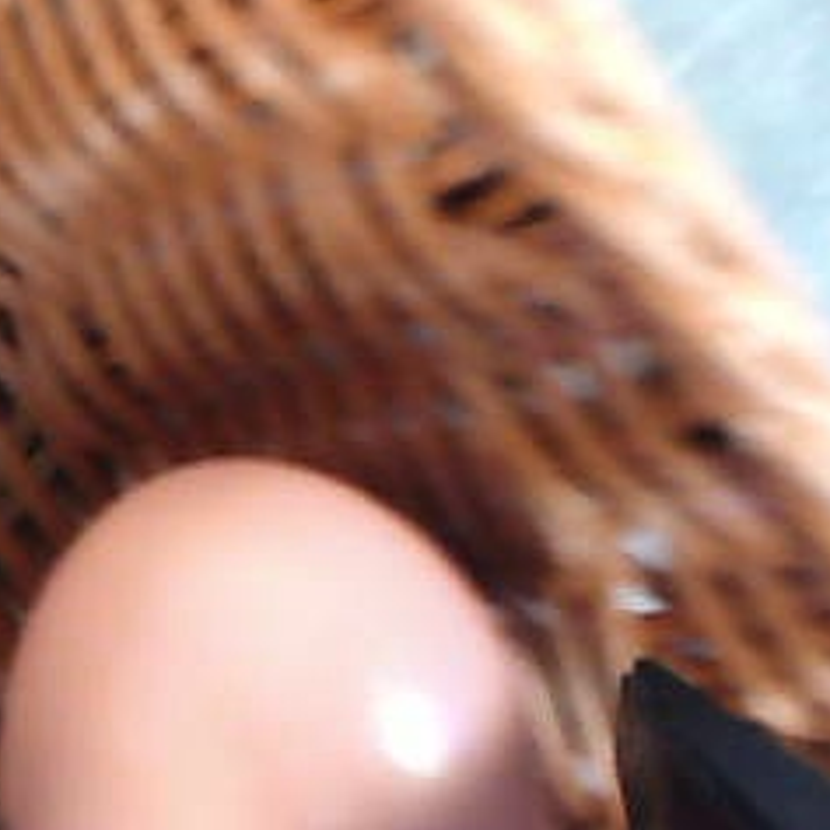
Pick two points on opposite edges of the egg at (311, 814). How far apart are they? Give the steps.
Physical span: about 4.4 cm
Edges: (1, 814), (562, 814)
Span in the image = 562 - 1 = 561 px
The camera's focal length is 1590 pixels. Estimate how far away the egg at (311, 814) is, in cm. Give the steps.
Depth = focal length * physical span / span in the image = 1590 * 4.4 / 561 = 12.5 cm
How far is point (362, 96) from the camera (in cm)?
11.3
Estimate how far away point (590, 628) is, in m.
0.130
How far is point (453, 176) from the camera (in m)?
0.114
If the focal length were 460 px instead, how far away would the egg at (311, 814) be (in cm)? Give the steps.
Depth = focal length * physical span / span in the image = 460 * 4.4 / 561 = 3.6 cm
